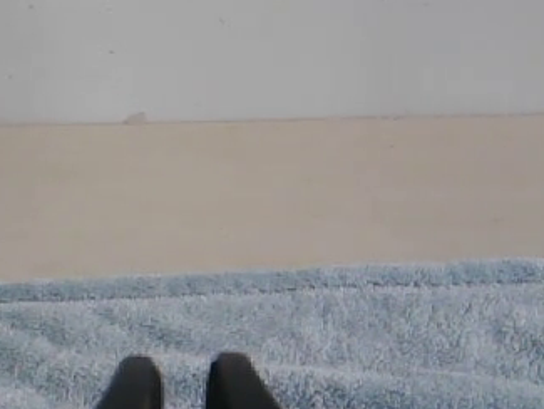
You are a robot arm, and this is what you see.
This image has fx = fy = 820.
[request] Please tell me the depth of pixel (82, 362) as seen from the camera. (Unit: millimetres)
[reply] 429 mm
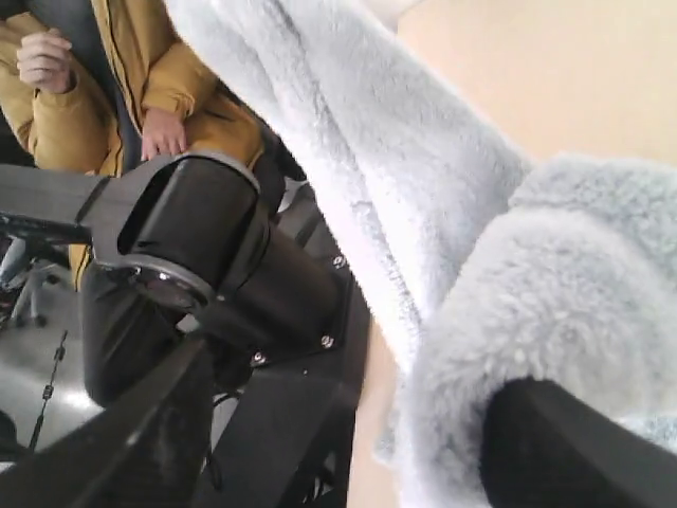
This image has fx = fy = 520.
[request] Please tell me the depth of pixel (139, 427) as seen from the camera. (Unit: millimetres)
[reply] 77 mm
